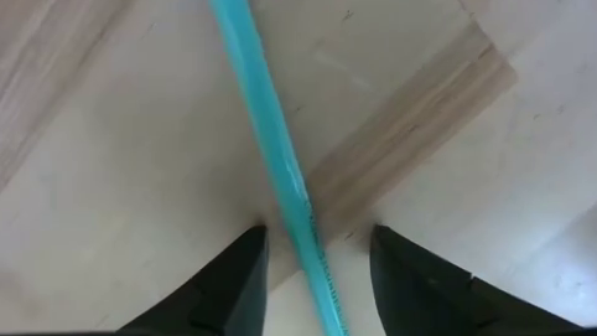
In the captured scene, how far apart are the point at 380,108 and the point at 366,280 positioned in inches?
1.96

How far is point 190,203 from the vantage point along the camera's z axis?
104 mm

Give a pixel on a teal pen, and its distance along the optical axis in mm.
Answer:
[270,165], 101 mm

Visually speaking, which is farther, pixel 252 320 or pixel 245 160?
pixel 245 160

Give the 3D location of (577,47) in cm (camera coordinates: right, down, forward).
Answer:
(6.5, -2.8, 9.5)

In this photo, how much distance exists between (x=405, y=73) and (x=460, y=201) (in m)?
0.038

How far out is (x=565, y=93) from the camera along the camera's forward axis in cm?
9.9

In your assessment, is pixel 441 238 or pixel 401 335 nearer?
pixel 401 335

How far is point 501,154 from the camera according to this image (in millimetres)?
103

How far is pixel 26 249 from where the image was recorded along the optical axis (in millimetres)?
107

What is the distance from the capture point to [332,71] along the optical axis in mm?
94

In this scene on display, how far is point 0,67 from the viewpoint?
0.090m

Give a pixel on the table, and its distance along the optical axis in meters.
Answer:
(41,139), 0.097 meters

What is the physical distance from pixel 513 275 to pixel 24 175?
136 mm

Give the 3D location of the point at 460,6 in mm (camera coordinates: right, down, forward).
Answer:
(36, -36, 91)

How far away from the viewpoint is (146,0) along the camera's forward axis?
8.7 cm

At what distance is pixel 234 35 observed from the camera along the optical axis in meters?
0.089

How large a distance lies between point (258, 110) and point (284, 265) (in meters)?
0.044
